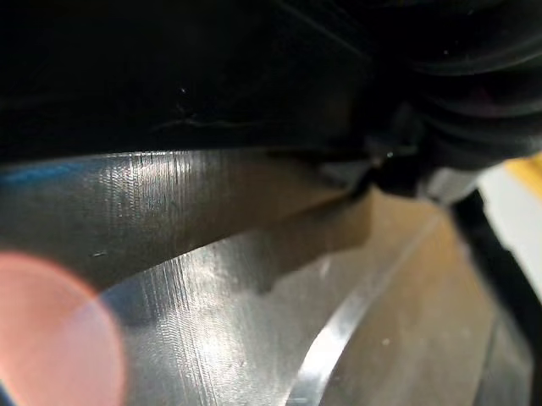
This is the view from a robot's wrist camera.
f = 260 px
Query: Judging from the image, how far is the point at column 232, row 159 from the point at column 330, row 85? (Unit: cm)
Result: Best guess: 3.7 cm.
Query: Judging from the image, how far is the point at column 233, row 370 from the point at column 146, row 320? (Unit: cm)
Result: Best guess: 3.6 cm.
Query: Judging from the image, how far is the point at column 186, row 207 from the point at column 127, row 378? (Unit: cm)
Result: Best guess: 7.1 cm.
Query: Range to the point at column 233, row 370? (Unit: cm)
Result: The depth is 8.1 cm.
